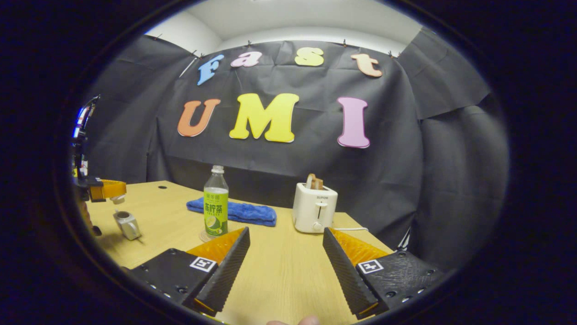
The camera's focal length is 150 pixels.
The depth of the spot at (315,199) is 44.6 cm.
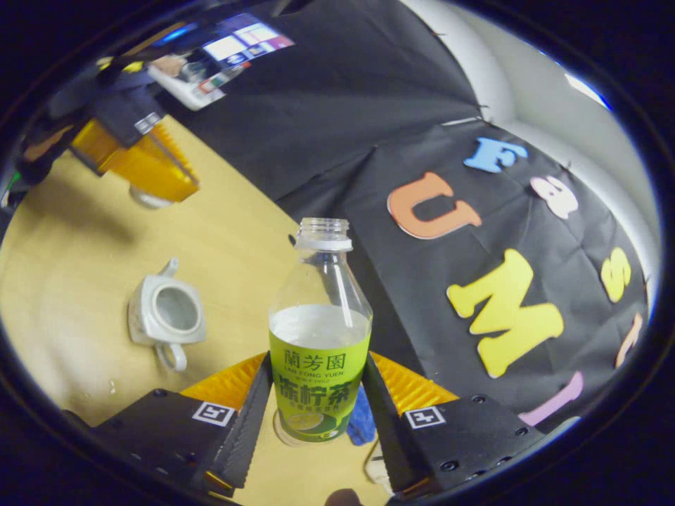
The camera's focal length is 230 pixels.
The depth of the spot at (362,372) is 12.3 cm.
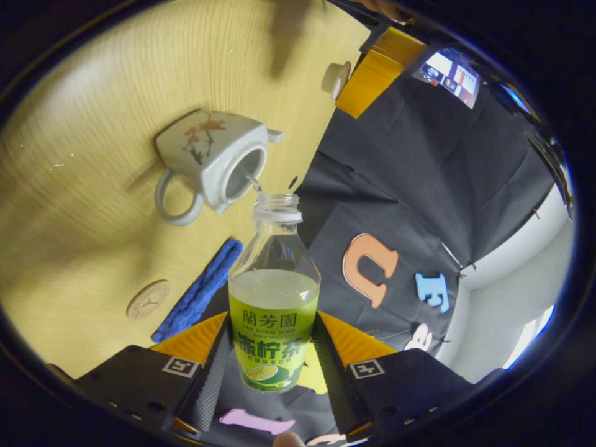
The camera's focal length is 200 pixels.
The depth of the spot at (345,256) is 80.7 cm.
